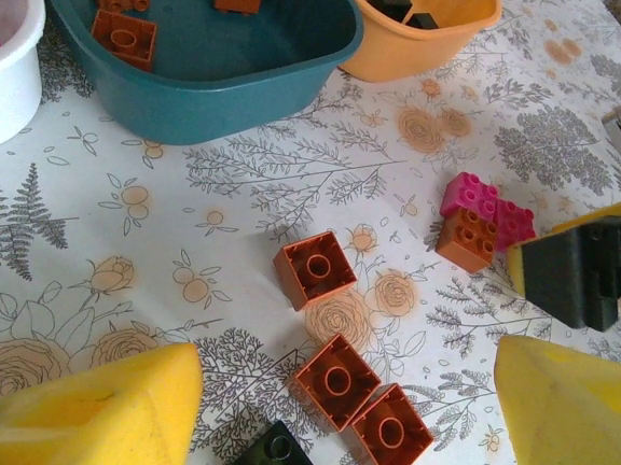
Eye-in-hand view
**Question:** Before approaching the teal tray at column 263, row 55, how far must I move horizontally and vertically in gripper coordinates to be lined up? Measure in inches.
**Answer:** 2.3 to the left; 1.5 up

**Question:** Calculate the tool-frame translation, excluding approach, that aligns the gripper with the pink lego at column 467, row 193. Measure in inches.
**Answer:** 3.4 to the right; 1.8 down

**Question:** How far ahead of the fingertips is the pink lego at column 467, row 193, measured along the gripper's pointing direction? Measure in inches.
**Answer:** 7.8

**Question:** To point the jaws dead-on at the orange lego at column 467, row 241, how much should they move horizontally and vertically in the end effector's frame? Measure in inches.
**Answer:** 3.1 to the right; 2.6 down

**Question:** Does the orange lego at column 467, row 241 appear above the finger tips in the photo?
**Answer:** yes

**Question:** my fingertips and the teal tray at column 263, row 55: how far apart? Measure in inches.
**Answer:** 10.2

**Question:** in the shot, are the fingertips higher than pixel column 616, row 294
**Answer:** no

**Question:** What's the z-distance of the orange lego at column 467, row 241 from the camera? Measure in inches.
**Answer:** 10.6

